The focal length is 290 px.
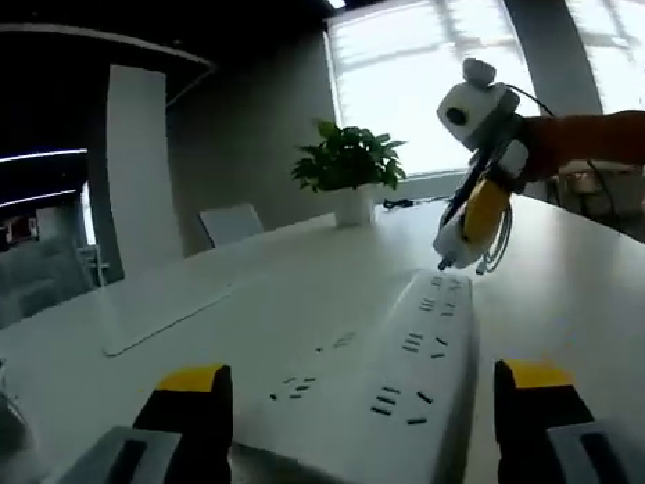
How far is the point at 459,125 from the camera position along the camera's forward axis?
0.257m

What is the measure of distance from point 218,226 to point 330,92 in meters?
1.783

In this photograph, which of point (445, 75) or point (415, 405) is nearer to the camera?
point (415, 405)

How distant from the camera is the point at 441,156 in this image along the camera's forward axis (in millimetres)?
2195

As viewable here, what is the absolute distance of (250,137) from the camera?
2930mm

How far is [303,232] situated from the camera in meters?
1.036

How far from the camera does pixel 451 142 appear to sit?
6.989ft

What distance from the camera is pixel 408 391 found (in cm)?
10.3

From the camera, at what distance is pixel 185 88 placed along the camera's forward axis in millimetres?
3048

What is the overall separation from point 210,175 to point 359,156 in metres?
2.824

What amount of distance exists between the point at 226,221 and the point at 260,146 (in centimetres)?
167.6

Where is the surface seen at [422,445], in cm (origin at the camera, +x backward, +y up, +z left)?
(-7.6, -6.9, -3.1)

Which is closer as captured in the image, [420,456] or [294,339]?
[420,456]

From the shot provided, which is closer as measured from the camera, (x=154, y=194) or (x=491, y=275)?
(x=491, y=275)

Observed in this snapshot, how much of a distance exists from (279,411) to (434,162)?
2.442 meters

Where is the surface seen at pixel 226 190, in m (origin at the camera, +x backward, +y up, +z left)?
(-3.189, 0.573, 1.104)

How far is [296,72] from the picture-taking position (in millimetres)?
2567

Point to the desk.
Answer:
(622, 340)
